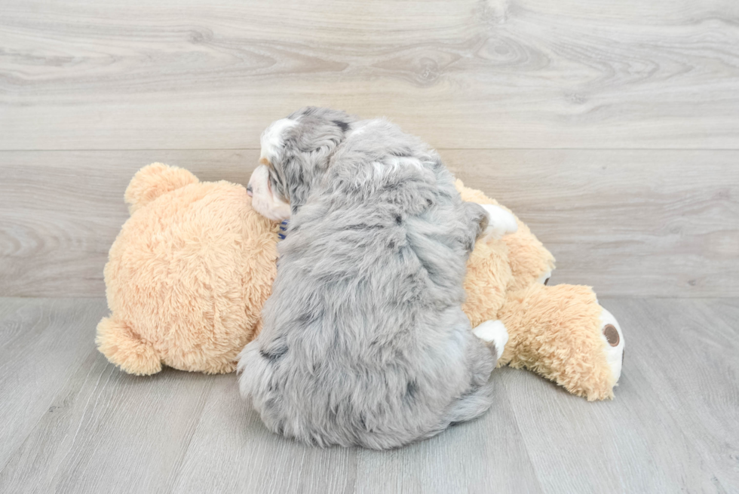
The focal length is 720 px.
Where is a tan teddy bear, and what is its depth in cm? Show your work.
Pixel: (232, 272)
Opposite edges: (108, 265), (617, 325)
Span in pixels = sqrt((617 - 108)**2 + (325 - 265)**2) = 513 px
True span ~ 48.8 cm
Depth = focal length * true span / span in pixels = 720 * 48.8 / 513 = 68.5 cm
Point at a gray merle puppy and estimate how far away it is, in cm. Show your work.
Pixel: (368, 286)
Opposite edges: (350, 117), (383, 446)
Span in pixels = sqrt((383 - 350)**2 + (446 - 117)**2) = 331 px
True span ~ 27.0 cm
Depth = focal length * true span / span in pixels = 720 * 27.0 / 331 = 58.7 cm
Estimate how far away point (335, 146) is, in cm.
60.9
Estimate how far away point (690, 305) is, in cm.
83.3
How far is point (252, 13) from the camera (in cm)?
72.7
